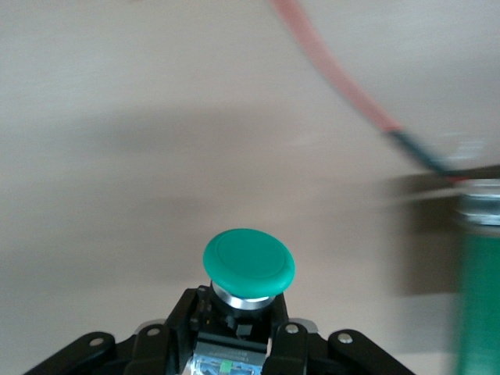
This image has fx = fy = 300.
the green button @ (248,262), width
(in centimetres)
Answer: 3.7
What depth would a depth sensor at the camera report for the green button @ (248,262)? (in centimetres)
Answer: 12.5
